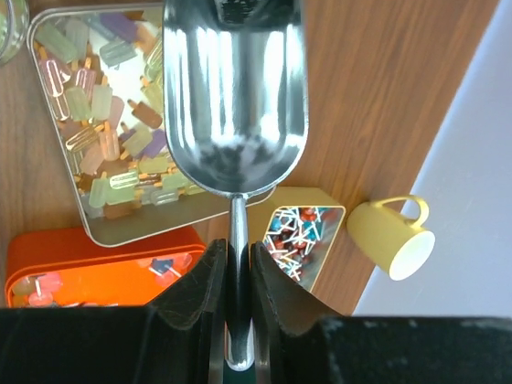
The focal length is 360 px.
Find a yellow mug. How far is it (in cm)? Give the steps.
Pixel: (394, 240)
Edges: (370, 202), (426, 258)
Size in pixels = sqrt((426 - 370)**2 + (258 - 202)**2) = 79 px
Physical size ~ 10.8 cm
Depth = focal length * physical size / size in pixels = 360 * 10.8 / 79 = 49.2 cm
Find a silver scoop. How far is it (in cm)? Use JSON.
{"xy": [233, 33], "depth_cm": 12.0}
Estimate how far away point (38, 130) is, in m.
0.293
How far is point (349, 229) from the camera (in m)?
0.551
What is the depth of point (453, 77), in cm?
50.3
